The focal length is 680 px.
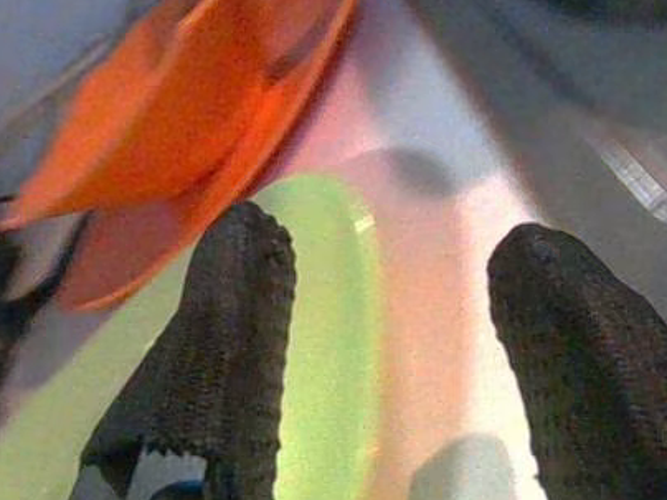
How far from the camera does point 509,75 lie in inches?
7.56

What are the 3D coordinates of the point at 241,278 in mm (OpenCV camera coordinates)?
(-11, 4, 82)

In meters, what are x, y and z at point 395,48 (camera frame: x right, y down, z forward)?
(0.024, -0.078, 0.258)

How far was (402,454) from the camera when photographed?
14.6 cm

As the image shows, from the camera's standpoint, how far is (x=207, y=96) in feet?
0.935

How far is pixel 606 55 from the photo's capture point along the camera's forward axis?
0.170 metres

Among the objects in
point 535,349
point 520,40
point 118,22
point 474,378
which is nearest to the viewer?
point 535,349

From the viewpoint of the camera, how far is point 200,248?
92 millimetres

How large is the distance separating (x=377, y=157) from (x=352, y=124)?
0.033 metres

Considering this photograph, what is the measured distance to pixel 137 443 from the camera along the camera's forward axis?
0.063m

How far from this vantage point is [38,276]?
0.467 meters

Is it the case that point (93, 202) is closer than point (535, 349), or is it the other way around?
point (535, 349)

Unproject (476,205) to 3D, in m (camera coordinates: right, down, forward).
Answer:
(0.037, -0.011, 0.171)

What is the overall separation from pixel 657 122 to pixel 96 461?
132 millimetres

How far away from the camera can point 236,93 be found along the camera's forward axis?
0.303m

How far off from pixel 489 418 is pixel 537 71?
0.099 metres

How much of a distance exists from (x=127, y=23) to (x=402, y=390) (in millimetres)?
431

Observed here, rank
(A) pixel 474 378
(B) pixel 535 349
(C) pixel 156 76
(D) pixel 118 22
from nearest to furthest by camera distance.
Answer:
(B) pixel 535 349 → (A) pixel 474 378 → (C) pixel 156 76 → (D) pixel 118 22

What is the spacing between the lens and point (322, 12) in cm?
31.9

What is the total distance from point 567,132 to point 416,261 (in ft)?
0.163

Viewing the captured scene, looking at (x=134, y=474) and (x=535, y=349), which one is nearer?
(x=134, y=474)

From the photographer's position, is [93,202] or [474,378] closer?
[474,378]

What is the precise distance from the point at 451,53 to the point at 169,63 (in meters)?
0.109
